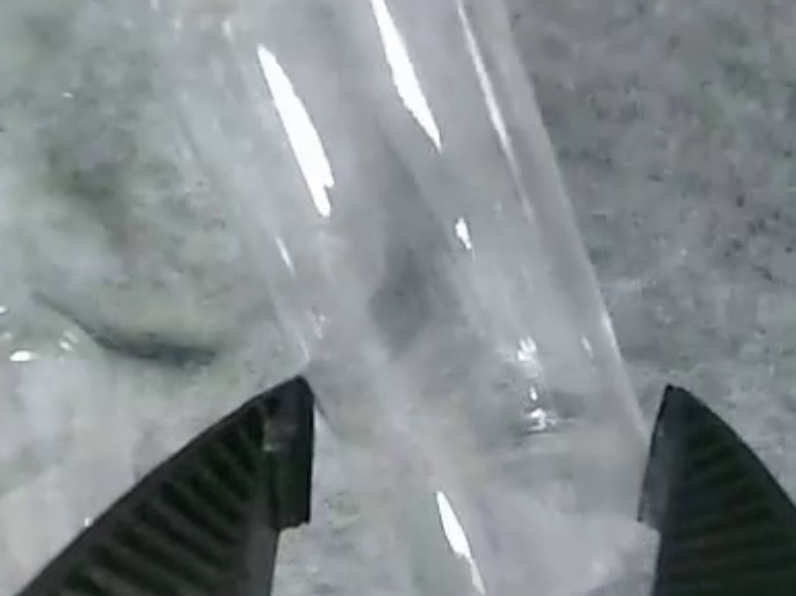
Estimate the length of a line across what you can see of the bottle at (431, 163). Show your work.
Actual size ≈ 4.9 cm
Edge pixels: (240, 228), (541, 126)
Size in the image = √((541 - 240)² + (228 - 126)²) = 318 px
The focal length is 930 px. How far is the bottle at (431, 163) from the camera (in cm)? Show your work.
Depth = focal length × actual size / size in the image = 930 × 4.9 / 318 = 14.3 cm
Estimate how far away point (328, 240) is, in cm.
14.6
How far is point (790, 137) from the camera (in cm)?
13.9
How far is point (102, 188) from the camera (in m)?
0.14
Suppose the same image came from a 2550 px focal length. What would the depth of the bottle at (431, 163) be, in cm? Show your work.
Depth = focal length × actual size / size in the image = 2550 × 4.9 / 318 = 39.3 cm
